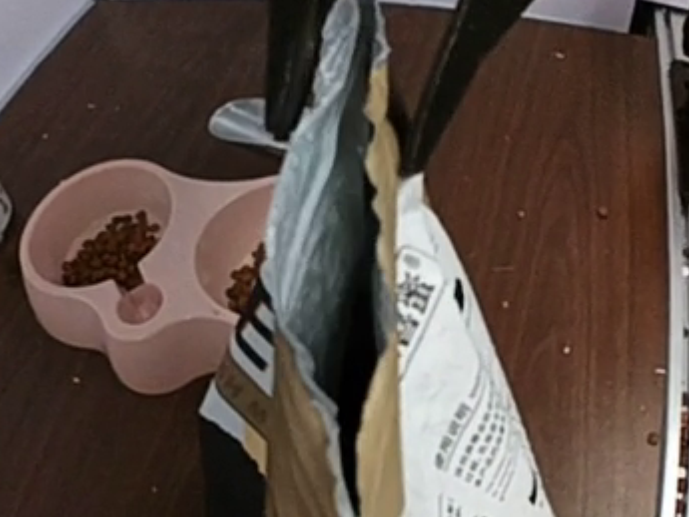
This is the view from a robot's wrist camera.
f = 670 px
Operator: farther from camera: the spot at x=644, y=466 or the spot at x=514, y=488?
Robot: spot at x=644, y=466
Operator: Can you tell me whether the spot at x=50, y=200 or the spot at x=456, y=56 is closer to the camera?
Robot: spot at x=456, y=56
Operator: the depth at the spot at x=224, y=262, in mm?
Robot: 494
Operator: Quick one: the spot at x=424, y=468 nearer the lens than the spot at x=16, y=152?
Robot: yes
